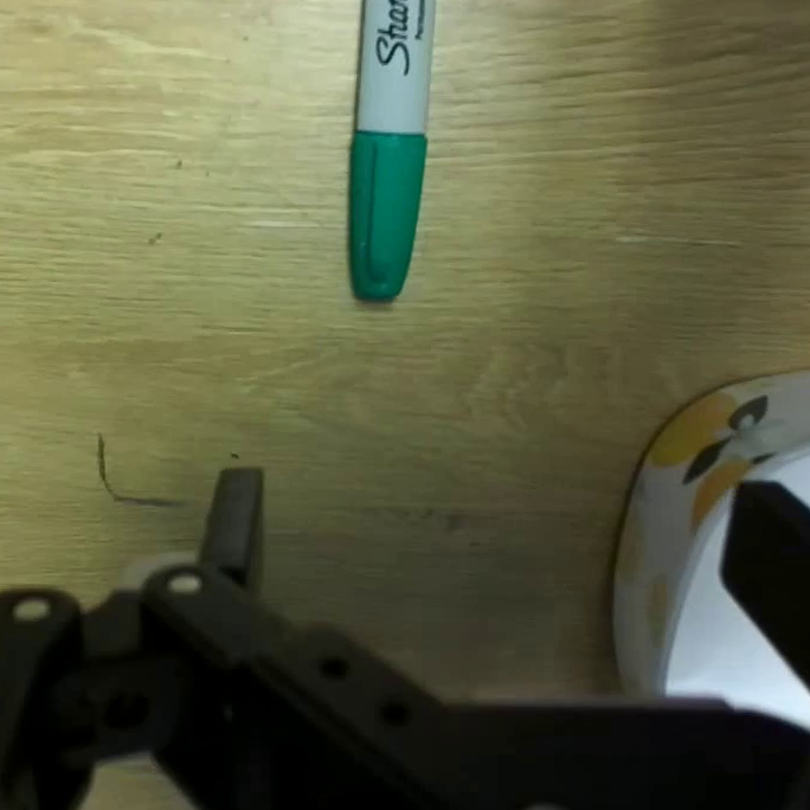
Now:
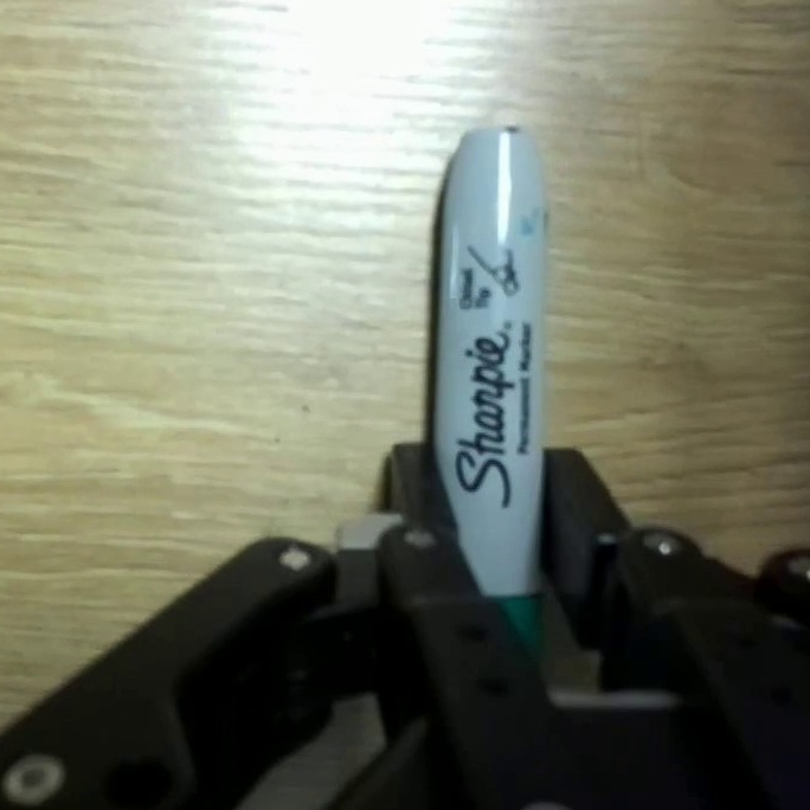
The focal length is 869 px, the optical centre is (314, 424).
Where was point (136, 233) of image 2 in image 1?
out of view
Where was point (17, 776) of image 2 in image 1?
on the gripper
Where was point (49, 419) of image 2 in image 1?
[79, 47]
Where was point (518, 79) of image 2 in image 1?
out of view
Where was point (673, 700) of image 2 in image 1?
on the gripper
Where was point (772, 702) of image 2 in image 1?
on the gripper
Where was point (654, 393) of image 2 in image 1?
[477, 27]
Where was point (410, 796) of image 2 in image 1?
on the gripper
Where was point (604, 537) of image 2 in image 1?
on the gripper
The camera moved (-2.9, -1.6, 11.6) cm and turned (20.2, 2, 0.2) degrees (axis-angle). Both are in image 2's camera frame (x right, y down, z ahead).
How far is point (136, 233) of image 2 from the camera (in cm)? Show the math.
Match in image 1: out of view, so can't triangulate
Depth by eye ~ 16.9 cm
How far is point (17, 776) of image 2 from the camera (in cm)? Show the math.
Match in image 1: it moves with the camera, so can't triangulate
Depth by eye ~ 8.1 cm
